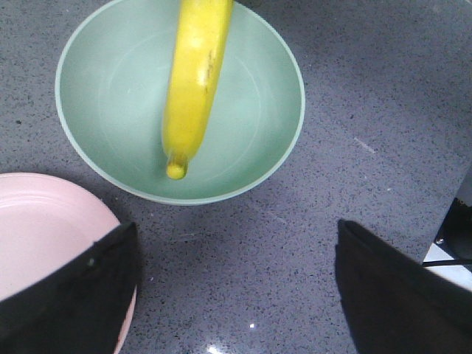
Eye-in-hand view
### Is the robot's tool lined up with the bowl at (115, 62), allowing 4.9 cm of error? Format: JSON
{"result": false}

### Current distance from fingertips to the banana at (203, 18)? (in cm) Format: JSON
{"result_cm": 25.1}

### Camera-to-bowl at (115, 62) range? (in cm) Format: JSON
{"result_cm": 33.4}

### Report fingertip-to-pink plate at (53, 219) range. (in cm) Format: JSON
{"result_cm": 25.2}

